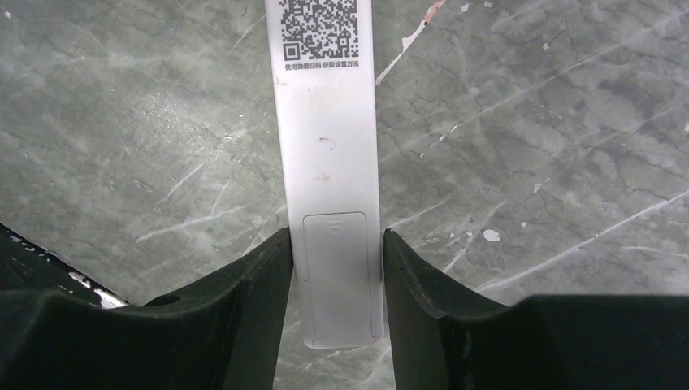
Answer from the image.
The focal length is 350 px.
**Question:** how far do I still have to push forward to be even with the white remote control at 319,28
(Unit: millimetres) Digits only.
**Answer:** 34

